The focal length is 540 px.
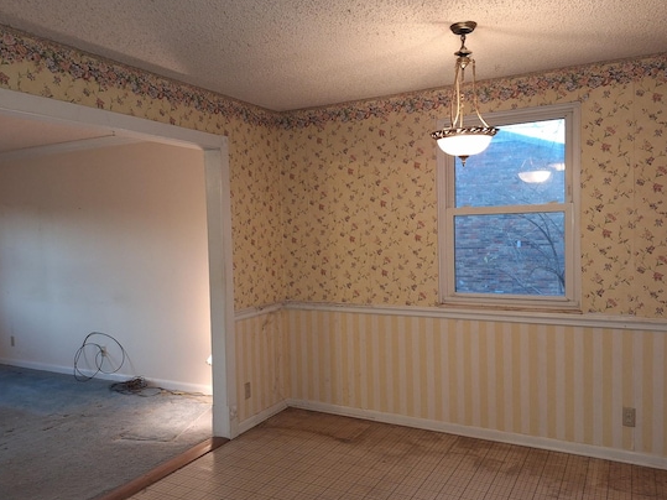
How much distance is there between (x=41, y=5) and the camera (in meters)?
2.22

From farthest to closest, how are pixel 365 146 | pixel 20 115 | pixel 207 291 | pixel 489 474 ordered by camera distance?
pixel 207 291
pixel 365 146
pixel 489 474
pixel 20 115

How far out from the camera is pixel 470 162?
12.4 ft

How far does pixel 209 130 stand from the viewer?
3.67 meters

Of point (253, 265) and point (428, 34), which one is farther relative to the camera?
point (253, 265)

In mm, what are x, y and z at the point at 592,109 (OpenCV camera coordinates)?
(1575, -855, 3351)

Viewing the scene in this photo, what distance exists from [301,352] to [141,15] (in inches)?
112

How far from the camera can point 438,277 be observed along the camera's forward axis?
3827 mm

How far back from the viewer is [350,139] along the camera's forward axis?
413cm

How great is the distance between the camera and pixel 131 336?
5225 millimetres

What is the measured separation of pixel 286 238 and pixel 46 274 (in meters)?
3.05

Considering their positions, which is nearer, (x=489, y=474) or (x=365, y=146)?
(x=489, y=474)

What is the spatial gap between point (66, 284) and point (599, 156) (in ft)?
16.7

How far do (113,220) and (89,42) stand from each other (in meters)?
2.90

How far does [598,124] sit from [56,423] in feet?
14.4

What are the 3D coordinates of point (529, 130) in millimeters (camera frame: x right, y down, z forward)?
(1276, -779, 3580)

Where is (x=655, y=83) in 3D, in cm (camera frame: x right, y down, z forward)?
(186, -96, 319)

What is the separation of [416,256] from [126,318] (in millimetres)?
3020

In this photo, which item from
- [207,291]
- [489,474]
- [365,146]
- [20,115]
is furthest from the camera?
[207,291]

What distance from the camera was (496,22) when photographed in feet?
8.45

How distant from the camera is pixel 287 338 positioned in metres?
4.47

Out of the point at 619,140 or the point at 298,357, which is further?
the point at 298,357

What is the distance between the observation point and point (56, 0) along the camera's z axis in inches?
85.9
